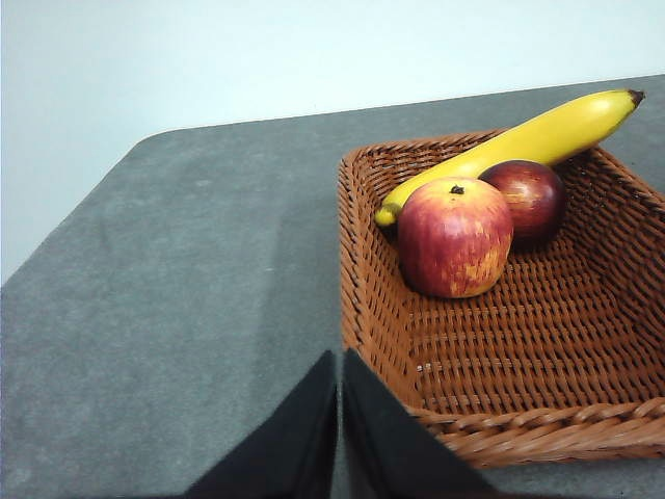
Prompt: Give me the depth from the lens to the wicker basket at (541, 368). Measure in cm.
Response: 25.2 centimeters

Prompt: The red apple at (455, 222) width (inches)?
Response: 2.6 inches

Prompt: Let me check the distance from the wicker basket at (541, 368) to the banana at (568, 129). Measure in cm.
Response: 17.9 centimeters

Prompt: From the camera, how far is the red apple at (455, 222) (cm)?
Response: 26.7 centimeters

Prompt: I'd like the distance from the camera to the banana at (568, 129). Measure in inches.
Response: 13.2 inches

